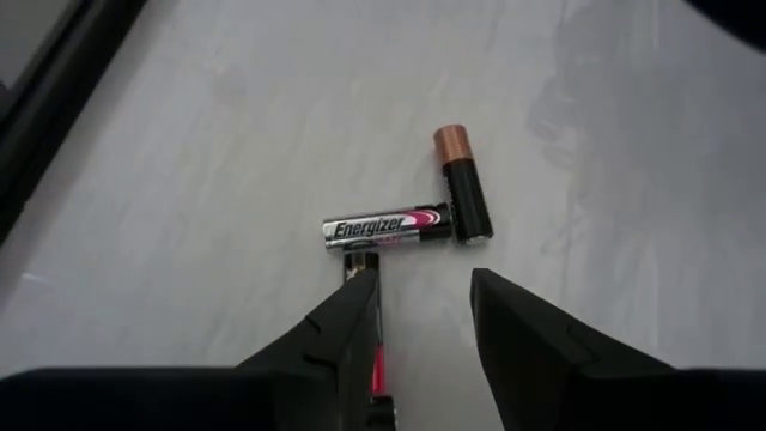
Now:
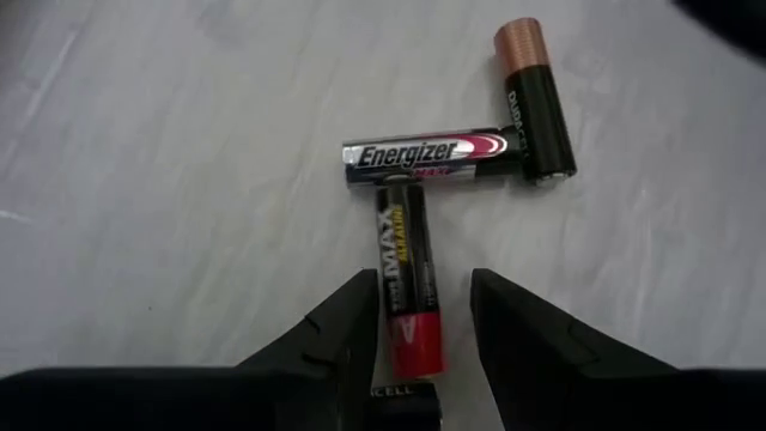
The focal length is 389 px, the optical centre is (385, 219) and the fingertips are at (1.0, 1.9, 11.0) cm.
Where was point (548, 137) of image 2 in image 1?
[472, 210]
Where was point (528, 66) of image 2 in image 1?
[456, 159]
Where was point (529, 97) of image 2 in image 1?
[457, 181]
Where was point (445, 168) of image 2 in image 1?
[397, 235]
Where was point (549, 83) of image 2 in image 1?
[472, 170]
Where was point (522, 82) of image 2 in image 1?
[452, 170]
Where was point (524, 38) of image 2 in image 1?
[454, 139]
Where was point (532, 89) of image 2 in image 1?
[459, 175]
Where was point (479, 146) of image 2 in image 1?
[420, 219]
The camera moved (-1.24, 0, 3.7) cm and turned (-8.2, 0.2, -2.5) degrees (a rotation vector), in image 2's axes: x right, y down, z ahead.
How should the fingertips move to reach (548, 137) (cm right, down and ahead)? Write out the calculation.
Same point in image 1: (472, 210)
Lens distortion: small
With the camera's turn undone = (472, 210) rotated by (8.2, -0.2, 2.5) degrees = (473, 158)
Disparity in x = 473 - 548 = -75 px
Pixels from centre = 473 - 385 = 88 px
Depth = (focal length * move right - pixels from centre * move ahead) / disparity = (389 * (-1.24) - 88 * 3.7) / (-75) = (-482.36 - 325.6) / (-75) = -807.96 / (-75) = 10.8 cm
Right of the camera = (x - centre x) * depth / focal length = (548 - 385) * 10.8 / 389 = 4.5 cm
Down from the camera = (y - centre y) * depth / focal length = (137 - 219) * 10.8 / 389 = -2.3 cm
Offset = (right, down, depth) - fingertips = (4.5, -2.3, 10.8) - (1.0, 1.9, 11.0) = (3.5, -4.2, -0.2) cm
Between the fingers? no
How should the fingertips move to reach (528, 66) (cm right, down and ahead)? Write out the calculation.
Same point in image 1: (456, 159)
Lens distortion: small
With the camera's turn undone = (456, 159) rotated by (8.2, -0.2, 2.5) degrees = (461, 104)
Disparity in x = 461 - 528 = -67 px
Pixels from centre = 461 - 385 = 76 px
Depth = (focal length * move right - pixels from centre * move ahead) / disparity = (389 * (-1.24) - 76 * 3.7) / (-67) = (-482.36 - 281.2) / (-67) = -763.56 / (-67) = 11.4 cm
Right of the camera = (x - centre x) * depth / focal length = (528 - 385) * 11.4 / 389 = 4.2 cm
Down from the camera = (y - centre y) * depth / focal length = (66 - 219) * 11.4 / 389 = -4.5 cm
Offset = (right, down, depth) - fingertips = (4.2, -4.5, 11.4) - (1.0, 1.9, 11.0) = (3.2, -6.4, 0.4) cm
Between the fingers? no
